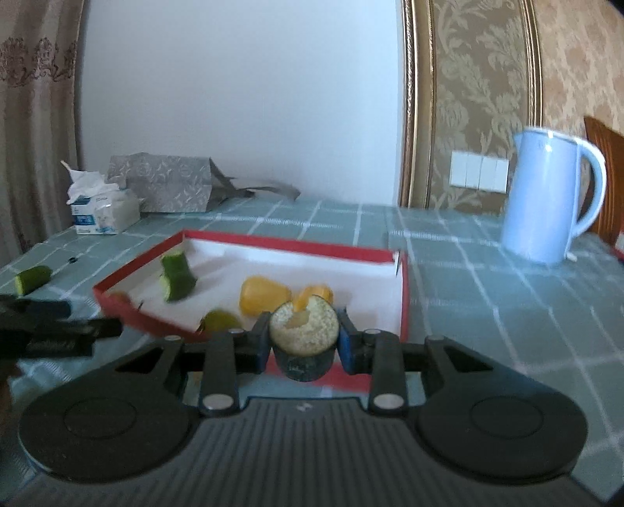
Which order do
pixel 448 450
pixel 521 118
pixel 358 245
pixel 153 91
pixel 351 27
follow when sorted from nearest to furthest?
pixel 448 450
pixel 358 245
pixel 521 118
pixel 351 27
pixel 153 91

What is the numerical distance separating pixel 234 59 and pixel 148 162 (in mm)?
425

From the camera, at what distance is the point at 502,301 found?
0.306 m

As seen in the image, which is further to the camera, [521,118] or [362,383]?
[521,118]

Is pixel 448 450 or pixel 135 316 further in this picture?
pixel 135 316

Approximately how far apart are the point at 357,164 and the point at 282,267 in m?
0.515

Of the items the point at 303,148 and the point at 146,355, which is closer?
the point at 146,355

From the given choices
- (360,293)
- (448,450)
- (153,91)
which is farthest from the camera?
(153,91)

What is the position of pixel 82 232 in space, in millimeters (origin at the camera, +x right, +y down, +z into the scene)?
(-482, -42, 474)

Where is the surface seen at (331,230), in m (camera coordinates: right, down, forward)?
(0.034, -0.040, 0.501)

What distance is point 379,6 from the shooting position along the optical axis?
579mm

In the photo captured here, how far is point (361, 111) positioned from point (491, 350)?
0.686 metres

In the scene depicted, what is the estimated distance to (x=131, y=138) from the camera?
0.848 meters

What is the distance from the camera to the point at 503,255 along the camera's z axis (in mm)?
424

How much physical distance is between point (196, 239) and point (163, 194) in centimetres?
24.3

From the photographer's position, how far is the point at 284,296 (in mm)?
277

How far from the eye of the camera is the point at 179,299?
298mm

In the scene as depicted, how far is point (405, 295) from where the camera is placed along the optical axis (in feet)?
0.872

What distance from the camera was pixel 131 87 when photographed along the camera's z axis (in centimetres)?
76.9

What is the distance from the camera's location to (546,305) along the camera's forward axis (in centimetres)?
28.8

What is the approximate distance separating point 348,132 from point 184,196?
46.6 centimetres

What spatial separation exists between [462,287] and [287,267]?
228mm

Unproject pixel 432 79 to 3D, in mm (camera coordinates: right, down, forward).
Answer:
(294, -417, 571)
